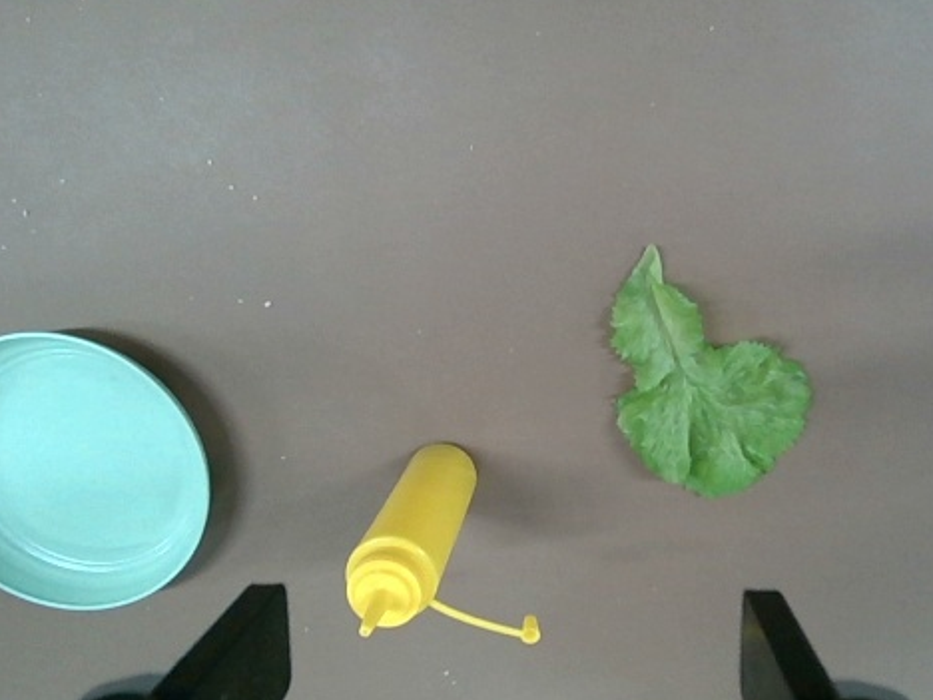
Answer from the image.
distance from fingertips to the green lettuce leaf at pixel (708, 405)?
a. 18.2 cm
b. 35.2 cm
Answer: b
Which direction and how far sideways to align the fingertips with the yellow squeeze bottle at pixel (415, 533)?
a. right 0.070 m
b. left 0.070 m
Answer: b
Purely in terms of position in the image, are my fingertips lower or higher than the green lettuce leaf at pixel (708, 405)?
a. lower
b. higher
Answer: a
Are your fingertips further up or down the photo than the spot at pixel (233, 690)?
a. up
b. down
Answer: a
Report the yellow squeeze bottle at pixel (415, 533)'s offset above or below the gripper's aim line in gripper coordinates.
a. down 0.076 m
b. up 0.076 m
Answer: a
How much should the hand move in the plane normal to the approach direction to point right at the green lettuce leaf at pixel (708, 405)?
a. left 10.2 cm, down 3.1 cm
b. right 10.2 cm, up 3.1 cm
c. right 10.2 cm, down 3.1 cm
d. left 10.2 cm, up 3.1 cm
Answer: c
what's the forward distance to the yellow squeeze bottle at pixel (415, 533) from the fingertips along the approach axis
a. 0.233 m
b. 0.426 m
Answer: a
